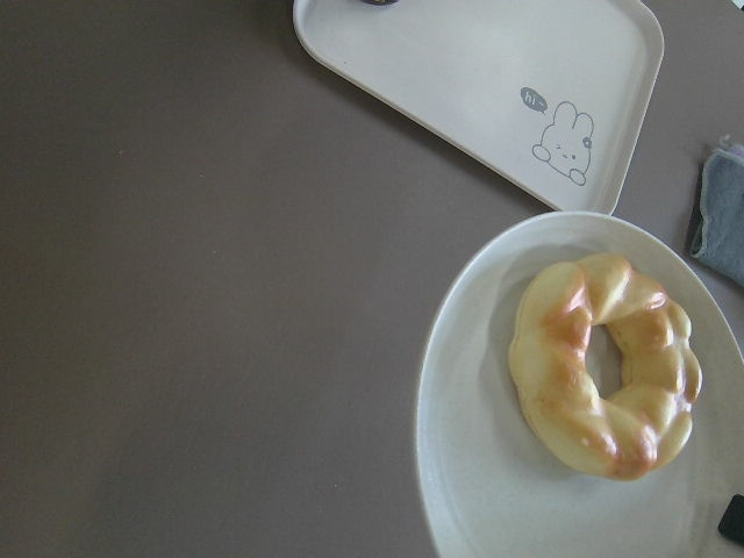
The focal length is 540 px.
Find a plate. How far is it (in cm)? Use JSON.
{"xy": [500, 496], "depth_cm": 16.4}
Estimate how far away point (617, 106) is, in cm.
48.6
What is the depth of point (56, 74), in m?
0.32
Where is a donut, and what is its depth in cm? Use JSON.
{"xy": [621, 436], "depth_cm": 17.0}
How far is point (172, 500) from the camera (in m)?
0.33
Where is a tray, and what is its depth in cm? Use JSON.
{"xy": [536, 86], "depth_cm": 45.1}
